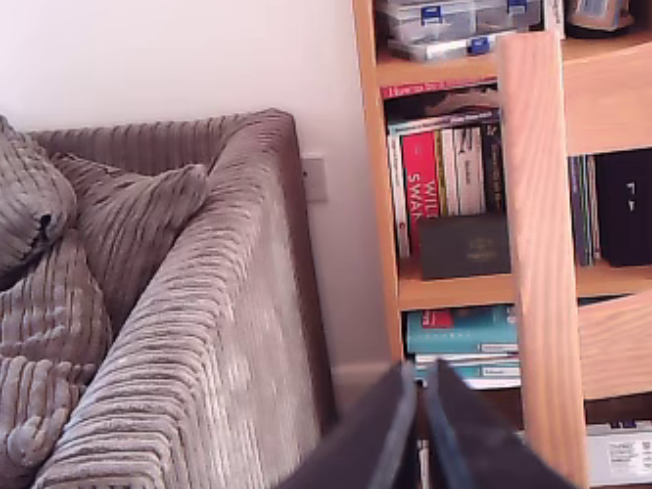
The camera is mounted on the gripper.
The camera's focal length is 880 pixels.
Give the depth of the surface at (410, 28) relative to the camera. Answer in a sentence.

The surface at (410, 28) lies at roughly 1.18m from the camera.

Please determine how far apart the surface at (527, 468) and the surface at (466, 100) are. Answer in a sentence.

The surface at (466, 100) lies at a distance from the surface at (527, 468) of about 1.24m.

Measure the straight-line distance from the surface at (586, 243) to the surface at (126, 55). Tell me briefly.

Straight-line distance, the surface at (586, 243) to the surface at (126, 55): 0.77m.

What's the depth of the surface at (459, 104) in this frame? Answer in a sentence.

The surface at (459, 104) is at a depth of 1.30m.

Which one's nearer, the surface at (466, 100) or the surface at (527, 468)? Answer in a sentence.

Between the surface at (527, 468) and the surface at (466, 100), the nearer to the camera turns out to be the surface at (527, 468).

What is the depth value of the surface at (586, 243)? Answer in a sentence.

From the viewpoint of this photo, the surface at (586, 243) is 1.29m away.

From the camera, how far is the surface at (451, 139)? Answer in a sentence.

The surface at (451, 139) appears at a camera distance of 1.26m.

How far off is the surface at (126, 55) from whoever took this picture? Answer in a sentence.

From where the picture was taken, the surface at (126, 55) is about 1.41m away.

